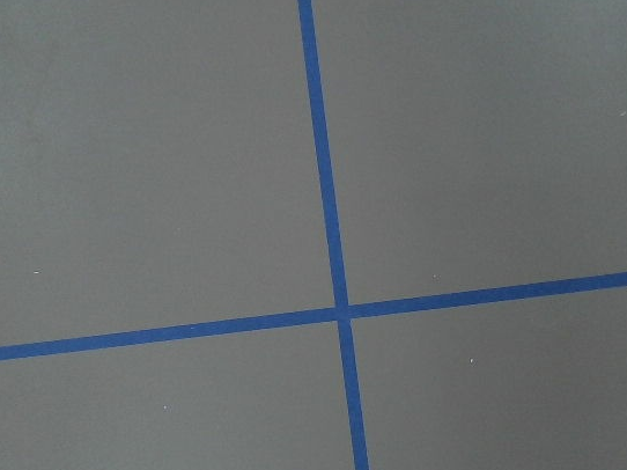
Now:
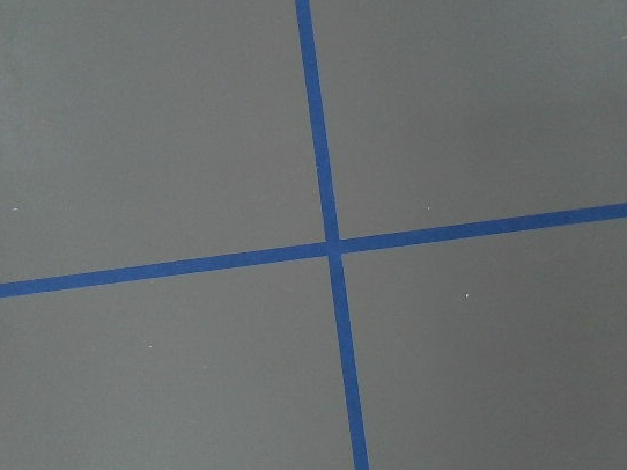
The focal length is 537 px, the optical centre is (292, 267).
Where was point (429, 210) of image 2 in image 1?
[435, 277]
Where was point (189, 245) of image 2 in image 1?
[203, 309]
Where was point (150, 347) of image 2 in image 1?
[165, 408]
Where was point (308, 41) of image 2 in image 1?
[319, 114]
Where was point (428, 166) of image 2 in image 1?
[434, 235]
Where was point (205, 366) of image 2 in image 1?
[217, 426]
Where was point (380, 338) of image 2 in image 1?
[387, 401]
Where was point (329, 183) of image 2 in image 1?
[338, 250]
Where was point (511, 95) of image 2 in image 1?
[514, 168]
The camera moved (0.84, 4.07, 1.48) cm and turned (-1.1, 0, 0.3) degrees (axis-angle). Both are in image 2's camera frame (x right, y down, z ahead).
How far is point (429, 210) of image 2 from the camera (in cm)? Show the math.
Match in image 1: (435, 277)
Lens distortion: small
With the camera's turn undone = (435, 277) rotated by (1.1, 0, -0.3) degrees = (435, 266)
Parallax in y = 266 - 210 = 56 px
Pixels from centre = 266 - 267 = -1 px
Depth = (focal length * move down - pixels from centre * move ahead) / parallax = (537 * 4.07 - (-1) * 1.48) / 56 = (2185.59 - (-1.48)) / 56 = 2187.07 / 56 = 39.1 cm
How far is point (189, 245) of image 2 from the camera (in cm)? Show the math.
Match in image 1: (203, 309)
Lens distortion: small
With the camera's turn undone = (203, 309) rotated by (1.1, 0, -0.3) degrees = (203, 299)
Parallax in y = 299 - 245 = 54 px
Pixels from centre = 299 - 267 = 32 px
Depth = (focal length * move down - pixels from centre * move ahead) / parallax = (537 * 4.07 - 32 * 1.48) / 54 = (2185.59 - 47.36) / 54 = 2138.23 / 54 = 39.6 cm
